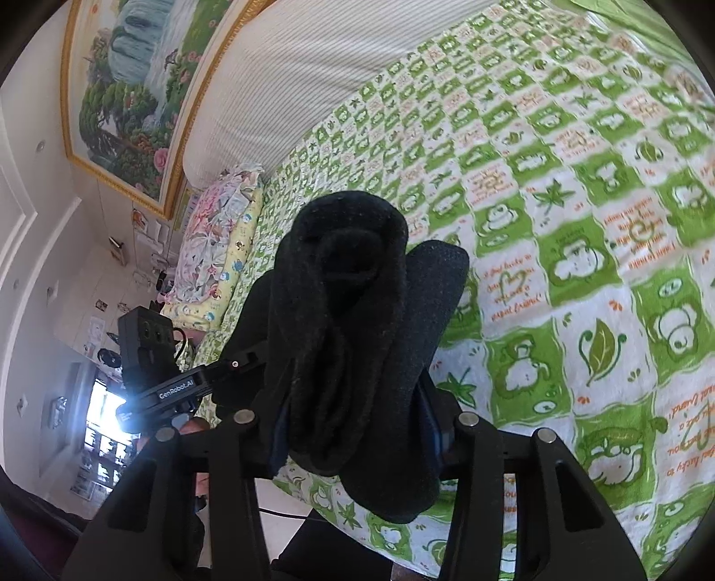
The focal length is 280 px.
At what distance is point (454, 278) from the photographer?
116mm

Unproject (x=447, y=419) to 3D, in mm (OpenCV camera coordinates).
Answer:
(29, 40, 78)

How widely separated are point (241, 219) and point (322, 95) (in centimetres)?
41.0

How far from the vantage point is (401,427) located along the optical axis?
0.092m

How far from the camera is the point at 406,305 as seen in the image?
0.347 feet

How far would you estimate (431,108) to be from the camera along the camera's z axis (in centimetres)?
31.1

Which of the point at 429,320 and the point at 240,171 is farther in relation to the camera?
the point at 240,171

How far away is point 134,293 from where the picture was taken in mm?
2422

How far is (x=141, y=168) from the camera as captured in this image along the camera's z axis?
41.71 inches

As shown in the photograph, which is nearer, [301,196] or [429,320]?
[429,320]

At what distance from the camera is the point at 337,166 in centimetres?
50.0

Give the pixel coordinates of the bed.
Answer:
(402, 532)

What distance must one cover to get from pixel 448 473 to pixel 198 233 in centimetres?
77.7

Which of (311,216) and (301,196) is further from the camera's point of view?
(301,196)

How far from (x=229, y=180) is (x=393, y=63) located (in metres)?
0.555

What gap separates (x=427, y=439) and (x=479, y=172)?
19.7cm

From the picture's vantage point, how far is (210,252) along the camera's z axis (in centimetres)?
65.4

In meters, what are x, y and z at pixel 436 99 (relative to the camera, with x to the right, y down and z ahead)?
(0.114, -0.275, 0.305)
